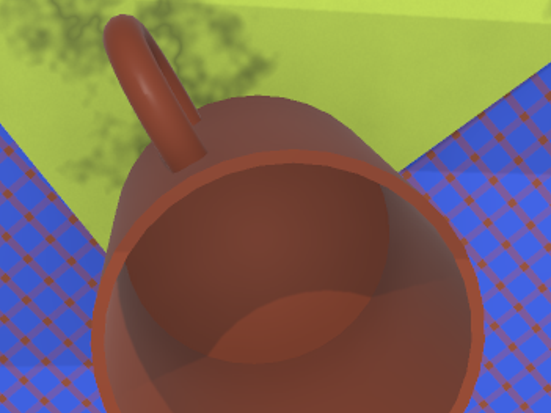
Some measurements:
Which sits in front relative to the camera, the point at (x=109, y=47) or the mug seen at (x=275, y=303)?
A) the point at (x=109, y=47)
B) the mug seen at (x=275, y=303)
A
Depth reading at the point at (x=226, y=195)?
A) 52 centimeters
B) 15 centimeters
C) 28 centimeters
C
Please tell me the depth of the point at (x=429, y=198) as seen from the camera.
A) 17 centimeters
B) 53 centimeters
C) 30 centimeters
C
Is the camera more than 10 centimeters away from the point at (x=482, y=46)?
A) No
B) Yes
B
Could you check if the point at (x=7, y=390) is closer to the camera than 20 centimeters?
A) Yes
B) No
B
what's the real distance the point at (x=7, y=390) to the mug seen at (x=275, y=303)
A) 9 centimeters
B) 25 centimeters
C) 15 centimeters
A
